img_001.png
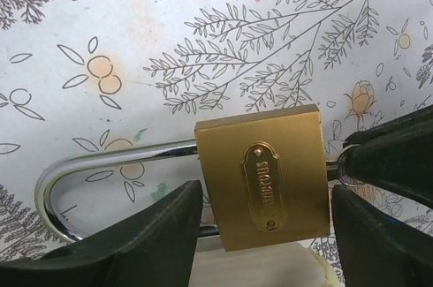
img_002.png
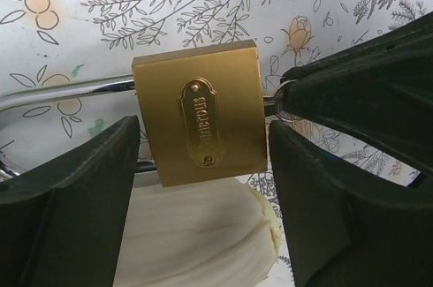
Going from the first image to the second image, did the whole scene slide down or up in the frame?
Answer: up
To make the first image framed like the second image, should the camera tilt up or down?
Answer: down
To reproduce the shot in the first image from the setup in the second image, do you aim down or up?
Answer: up
